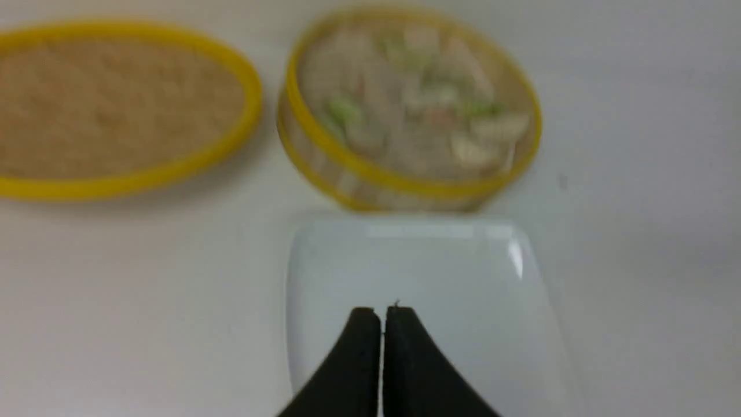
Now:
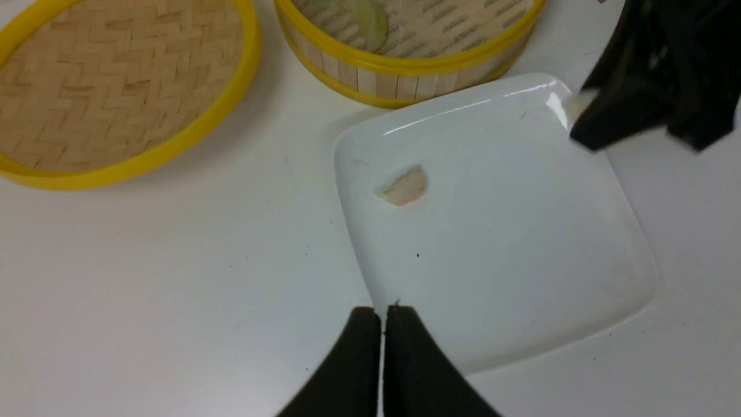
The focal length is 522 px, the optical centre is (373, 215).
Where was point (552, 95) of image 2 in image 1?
[513, 241]
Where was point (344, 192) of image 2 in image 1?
[293, 282]
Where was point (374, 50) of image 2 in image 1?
[361, 153]
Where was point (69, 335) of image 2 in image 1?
out of view
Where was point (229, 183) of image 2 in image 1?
[169, 240]
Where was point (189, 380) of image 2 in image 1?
out of view
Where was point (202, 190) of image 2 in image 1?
[137, 239]
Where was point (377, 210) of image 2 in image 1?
[322, 311]
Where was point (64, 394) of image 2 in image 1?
out of view
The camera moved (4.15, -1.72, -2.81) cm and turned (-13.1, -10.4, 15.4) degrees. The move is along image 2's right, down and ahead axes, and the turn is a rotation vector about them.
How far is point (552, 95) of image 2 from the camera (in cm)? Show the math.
Same point in image 1: (513, 241)
Lens distortion: small
Corrected for the turn = (513, 241) rotated by (13.1, 10.4, -15.4) degrees = (610, 64)
Shift in x = 610 - 552 = 58 px
Pixels from centre = 610 - 373 = 237 px
Depth = (focal length * move right - pixels from centre * move ahead) / shift = (522 * 4.15 - 237 * (-2.81)) / 58 = (2166.3 - (-665.97)) / 58 = 2832.27 / 58 = 48.8 cm
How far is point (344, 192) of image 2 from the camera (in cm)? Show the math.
Same point in image 1: (293, 282)
Lens distortion: small
Corrected for the turn = (293, 282) rotated by (13.1, 10.4, -15.4) degrees = (392, 169)
Shift in x = 392 - 344 = 48 px
Pixels from centre = 392 - 373 = 19 px
Depth = (focal length * move right - pixels from centre * move ahead) / shift = (522 * 4.15 - 19 * (-2.81)) / 48 = (2166.3 - (-53.39)) / 48 = 2219.69 / 48 = 46.2 cm
